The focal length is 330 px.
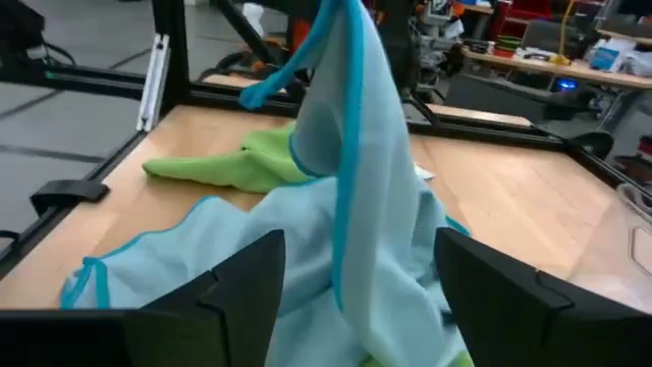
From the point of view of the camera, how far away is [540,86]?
223.3 centimetres

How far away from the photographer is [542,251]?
1.202 ft

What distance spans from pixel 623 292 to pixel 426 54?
209.1 cm

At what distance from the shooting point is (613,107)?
8.569ft

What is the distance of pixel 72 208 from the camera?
12.38 inches

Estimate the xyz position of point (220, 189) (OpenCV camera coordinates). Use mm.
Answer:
(-121, 4, 369)

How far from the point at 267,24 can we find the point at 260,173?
2.459 metres

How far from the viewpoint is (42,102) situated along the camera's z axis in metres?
2.190

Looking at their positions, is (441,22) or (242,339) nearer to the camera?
(242,339)

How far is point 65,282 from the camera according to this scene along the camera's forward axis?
0.772 ft

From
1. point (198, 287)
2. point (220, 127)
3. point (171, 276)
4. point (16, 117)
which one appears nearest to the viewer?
point (198, 287)

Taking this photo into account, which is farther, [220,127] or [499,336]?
[220,127]

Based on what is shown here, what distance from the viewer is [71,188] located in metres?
0.325

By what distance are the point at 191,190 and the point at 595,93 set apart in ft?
13.721

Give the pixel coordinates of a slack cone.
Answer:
(346,153)

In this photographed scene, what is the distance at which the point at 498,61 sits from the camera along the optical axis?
208.0 cm

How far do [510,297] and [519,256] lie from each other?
336mm

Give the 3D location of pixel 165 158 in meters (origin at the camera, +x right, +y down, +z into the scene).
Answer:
(-0.203, -0.034, 0.410)
